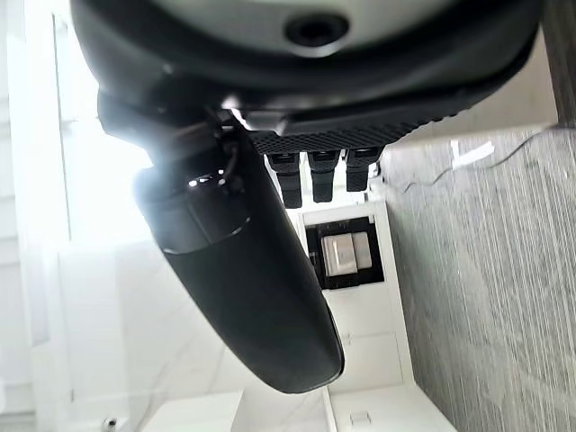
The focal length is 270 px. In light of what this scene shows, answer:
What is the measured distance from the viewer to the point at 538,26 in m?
0.05

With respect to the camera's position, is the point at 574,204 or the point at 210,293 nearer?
the point at 210,293

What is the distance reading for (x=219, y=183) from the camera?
2.89 inches

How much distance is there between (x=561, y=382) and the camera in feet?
2.79

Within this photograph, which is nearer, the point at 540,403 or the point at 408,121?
the point at 408,121

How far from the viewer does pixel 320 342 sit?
97 millimetres

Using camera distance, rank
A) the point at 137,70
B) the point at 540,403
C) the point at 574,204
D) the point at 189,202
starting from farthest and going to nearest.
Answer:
the point at 540,403 → the point at 574,204 → the point at 189,202 → the point at 137,70

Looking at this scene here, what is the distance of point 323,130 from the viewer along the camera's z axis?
0.228 feet

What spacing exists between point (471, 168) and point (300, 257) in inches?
51.10

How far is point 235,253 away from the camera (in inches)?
3.20

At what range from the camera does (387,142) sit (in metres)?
0.09

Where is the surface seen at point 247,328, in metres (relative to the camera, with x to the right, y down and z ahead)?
(-0.013, 0.034, 0.090)

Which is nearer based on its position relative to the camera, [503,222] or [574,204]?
[574,204]

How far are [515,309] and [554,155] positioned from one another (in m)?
0.57

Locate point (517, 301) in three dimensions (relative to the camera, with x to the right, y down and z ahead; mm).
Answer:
(844, 281, 992)

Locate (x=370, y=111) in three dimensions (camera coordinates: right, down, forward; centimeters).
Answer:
(1.9, -2.6, 6.2)

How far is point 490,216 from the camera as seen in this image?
1.06 meters

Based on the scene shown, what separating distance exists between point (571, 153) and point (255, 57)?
1037mm

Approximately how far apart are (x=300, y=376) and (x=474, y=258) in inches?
54.04

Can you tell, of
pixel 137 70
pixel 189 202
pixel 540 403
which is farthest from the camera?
pixel 540 403

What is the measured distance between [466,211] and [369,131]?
135.9cm

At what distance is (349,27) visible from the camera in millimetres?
49

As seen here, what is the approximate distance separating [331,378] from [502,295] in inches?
50.26
